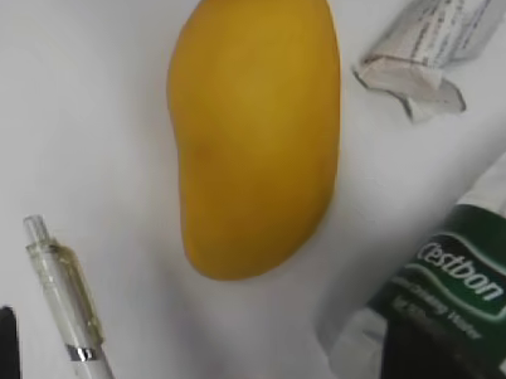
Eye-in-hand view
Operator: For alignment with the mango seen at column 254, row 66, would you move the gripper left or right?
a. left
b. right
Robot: b
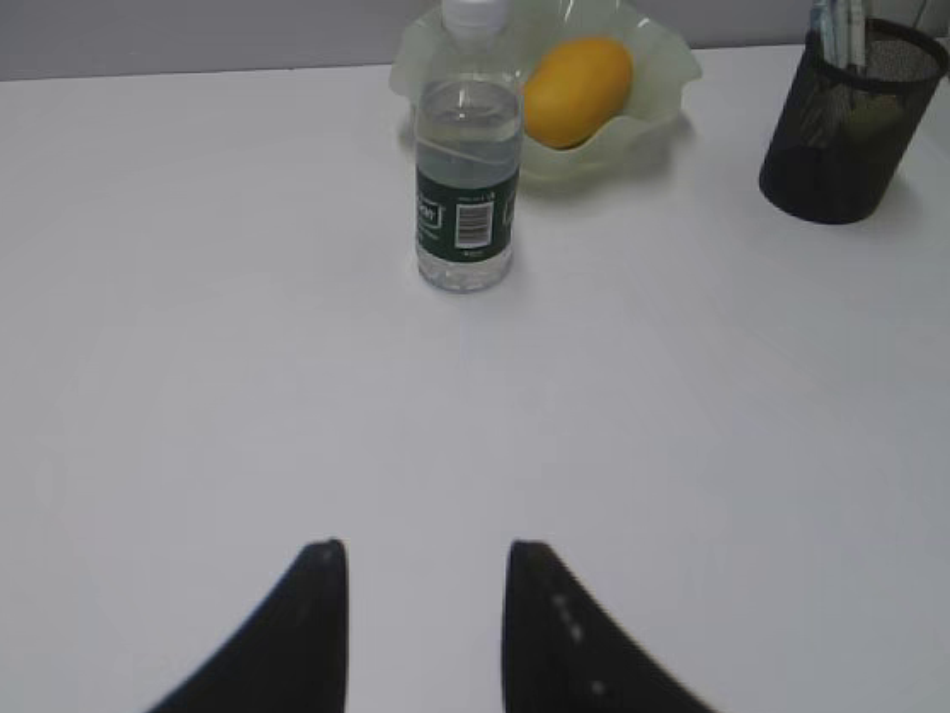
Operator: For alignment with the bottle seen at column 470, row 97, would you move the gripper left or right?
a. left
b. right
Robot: b
